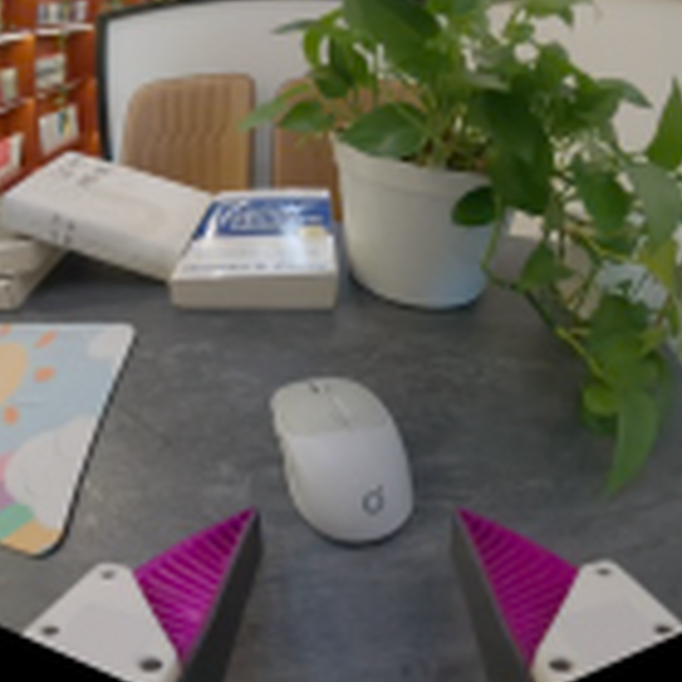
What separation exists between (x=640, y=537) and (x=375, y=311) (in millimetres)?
268

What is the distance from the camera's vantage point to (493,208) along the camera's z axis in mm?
279

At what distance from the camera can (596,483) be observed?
0.744 feet

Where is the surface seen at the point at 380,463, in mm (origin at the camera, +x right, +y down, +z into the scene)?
(19, 60, 203)

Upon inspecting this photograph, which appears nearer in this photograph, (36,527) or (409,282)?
(36,527)

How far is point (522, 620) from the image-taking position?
0.257 ft

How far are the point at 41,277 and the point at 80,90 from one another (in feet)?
10.081

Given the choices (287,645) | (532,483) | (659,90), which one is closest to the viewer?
(287,645)

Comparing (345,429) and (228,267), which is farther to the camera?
(228,267)

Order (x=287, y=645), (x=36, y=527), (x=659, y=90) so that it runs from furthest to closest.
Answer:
(x=659, y=90) > (x=36, y=527) > (x=287, y=645)

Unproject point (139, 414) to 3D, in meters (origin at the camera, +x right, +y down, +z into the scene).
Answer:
(-0.131, 0.047, 0.255)

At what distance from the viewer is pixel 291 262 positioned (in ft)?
1.162

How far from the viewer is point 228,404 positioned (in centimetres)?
26.8

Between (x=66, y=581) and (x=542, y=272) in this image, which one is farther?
(x=542, y=272)

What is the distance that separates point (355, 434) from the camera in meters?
0.210

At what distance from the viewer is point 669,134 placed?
0.182 metres

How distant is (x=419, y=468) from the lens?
0.238 m

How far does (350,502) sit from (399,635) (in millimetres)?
70

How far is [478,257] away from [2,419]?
390mm

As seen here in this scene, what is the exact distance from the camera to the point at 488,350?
32.5cm

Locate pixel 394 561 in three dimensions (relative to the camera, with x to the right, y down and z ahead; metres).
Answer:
(0.026, 0.109, 0.191)

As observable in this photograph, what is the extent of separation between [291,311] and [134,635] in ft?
0.973

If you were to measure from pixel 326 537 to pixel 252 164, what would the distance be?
1123 mm
